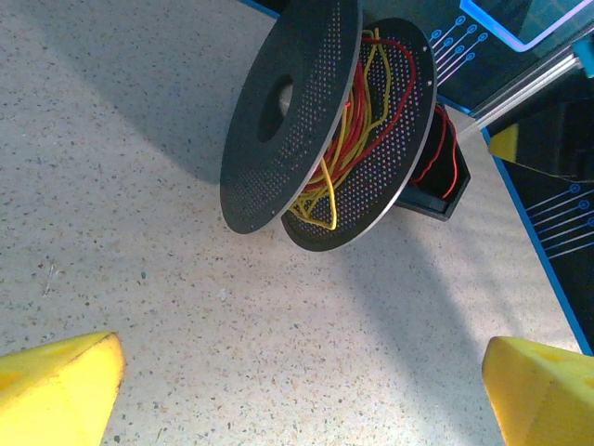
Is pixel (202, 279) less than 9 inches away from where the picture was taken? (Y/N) N
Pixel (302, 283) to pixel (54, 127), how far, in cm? 24.5 centimetres
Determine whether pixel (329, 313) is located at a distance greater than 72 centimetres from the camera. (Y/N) N
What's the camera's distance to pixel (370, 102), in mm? 267 millimetres
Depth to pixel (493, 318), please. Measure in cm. 50.5 centimetres
